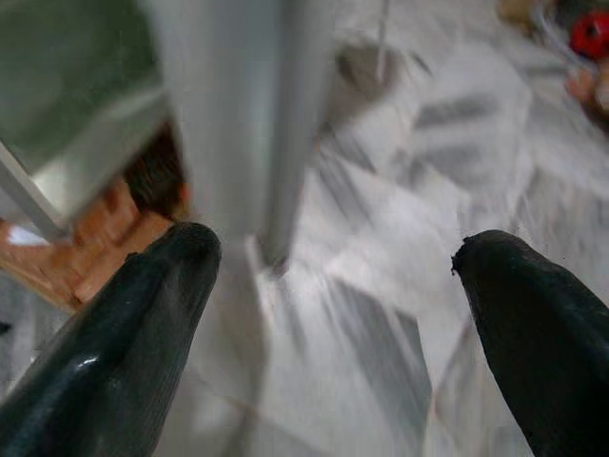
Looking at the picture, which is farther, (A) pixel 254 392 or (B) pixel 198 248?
(A) pixel 254 392

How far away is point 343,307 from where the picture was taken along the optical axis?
33.14 inches

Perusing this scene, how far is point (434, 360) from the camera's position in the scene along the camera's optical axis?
808mm

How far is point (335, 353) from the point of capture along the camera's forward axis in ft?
2.600

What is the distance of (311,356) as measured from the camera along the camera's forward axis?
2.572ft

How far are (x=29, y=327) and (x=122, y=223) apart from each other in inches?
10.35

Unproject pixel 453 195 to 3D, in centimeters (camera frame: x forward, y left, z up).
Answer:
(102.3, -39.7, 7.2)

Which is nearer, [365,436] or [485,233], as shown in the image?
[485,233]

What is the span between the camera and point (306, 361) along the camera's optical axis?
77.9 centimetres

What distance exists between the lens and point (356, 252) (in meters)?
0.906

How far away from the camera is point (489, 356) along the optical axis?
3.56 inches

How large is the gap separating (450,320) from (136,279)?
2.907 feet

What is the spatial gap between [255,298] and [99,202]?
359mm

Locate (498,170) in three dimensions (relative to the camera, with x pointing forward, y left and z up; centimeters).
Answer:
(109.4, -55.2, 14.7)

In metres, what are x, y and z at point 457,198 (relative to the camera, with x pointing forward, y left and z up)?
(1.021, -0.406, 0.064)

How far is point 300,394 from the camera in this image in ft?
2.446

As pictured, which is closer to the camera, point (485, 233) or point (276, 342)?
point (485, 233)

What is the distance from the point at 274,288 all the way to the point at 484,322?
77.1 cm

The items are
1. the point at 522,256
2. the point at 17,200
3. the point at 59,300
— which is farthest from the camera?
the point at 59,300

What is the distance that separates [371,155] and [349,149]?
0.063 m

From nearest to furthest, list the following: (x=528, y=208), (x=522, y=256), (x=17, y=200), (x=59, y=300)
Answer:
1. (x=522, y=256)
2. (x=17, y=200)
3. (x=59, y=300)
4. (x=528, y=208)

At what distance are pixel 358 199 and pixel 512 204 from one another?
427mm

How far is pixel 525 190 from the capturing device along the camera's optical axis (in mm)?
1069
